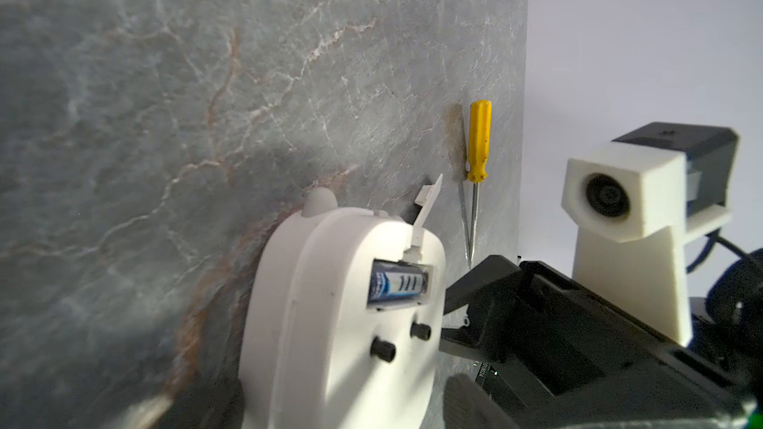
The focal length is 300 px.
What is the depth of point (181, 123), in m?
0.08
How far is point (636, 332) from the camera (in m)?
0.12
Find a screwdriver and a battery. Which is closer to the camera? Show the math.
Screwdriver: at (482, 108), depth ≈ 25.5 cm
Battery: at (399, 280), depth ≈ 10.7 cm
Comparison: 10.7 < 25.5
Closer to the camera: battery
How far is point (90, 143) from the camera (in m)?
0.07
